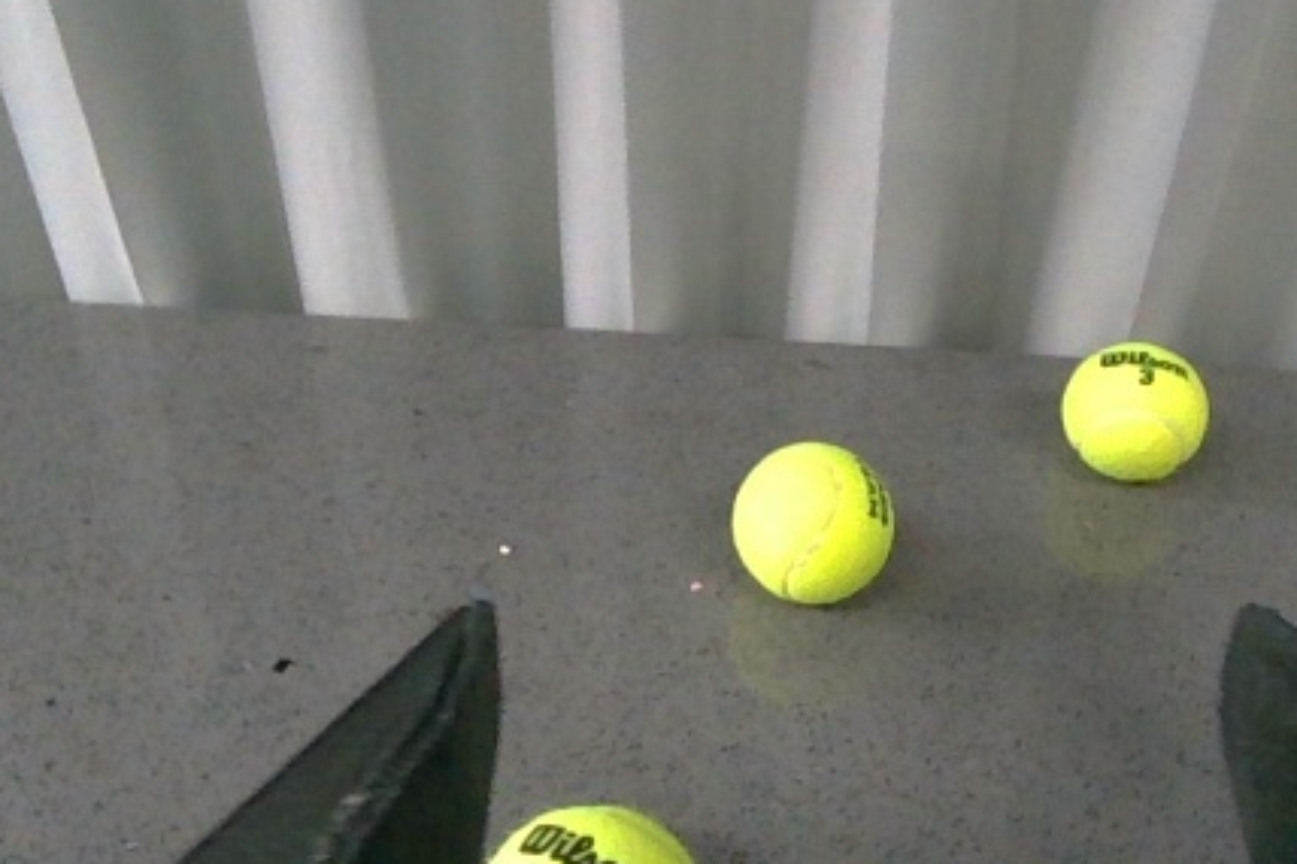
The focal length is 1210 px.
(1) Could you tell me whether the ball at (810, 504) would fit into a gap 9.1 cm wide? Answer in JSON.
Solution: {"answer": true}
